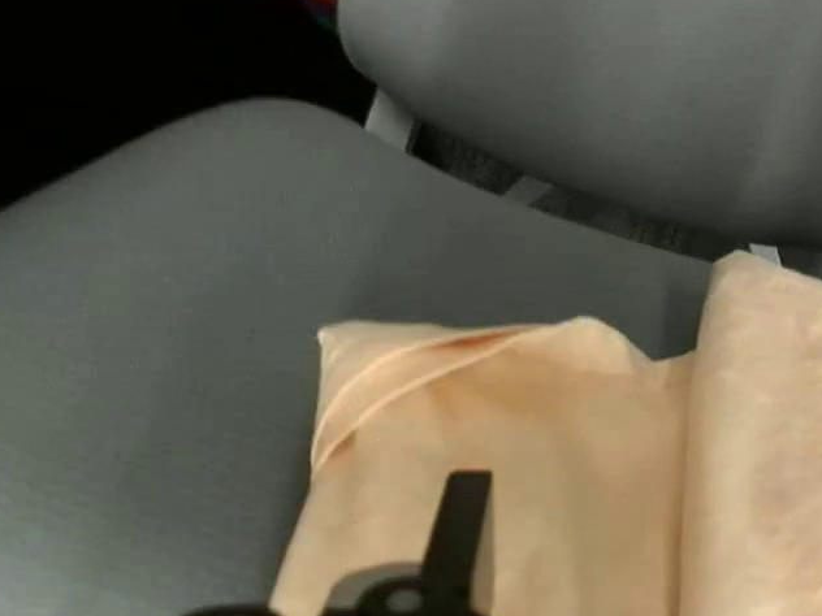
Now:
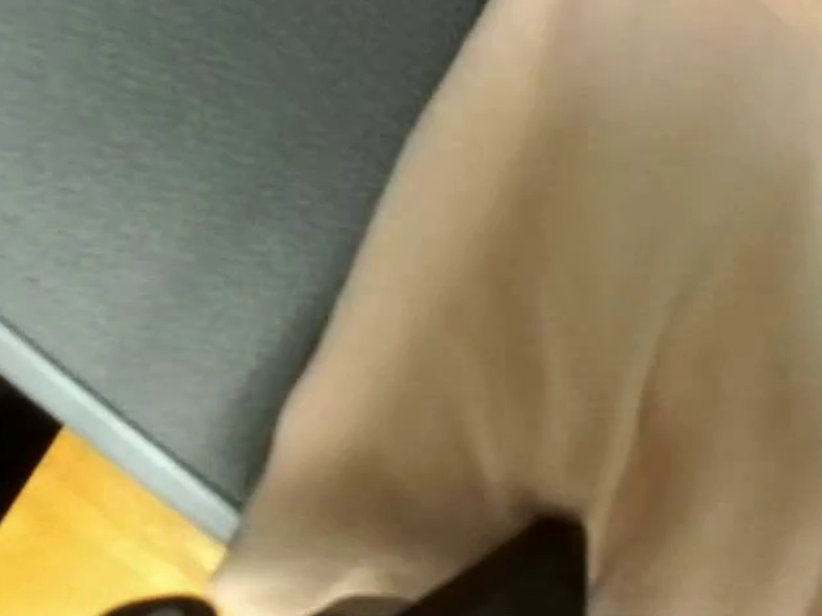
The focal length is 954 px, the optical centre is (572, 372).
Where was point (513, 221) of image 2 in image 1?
out of view
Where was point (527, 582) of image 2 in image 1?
on the gripper
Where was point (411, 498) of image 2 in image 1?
out of view
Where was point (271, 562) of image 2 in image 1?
out of view
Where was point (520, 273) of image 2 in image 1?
out of view
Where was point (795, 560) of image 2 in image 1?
out of view
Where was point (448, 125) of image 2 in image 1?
out of view
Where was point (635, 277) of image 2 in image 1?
out of view
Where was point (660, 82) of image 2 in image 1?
hidden
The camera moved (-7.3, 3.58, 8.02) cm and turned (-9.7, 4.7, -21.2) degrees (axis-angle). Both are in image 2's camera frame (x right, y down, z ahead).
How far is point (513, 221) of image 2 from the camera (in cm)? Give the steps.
Same point in image 1: out of view, so can't triangulate
Depth by eye ≈ 15.0 cm
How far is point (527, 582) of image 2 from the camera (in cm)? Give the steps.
Same point in image 1: it moves with the camera, so can't triangulate
Depth by eye ≈ 12.3 cm
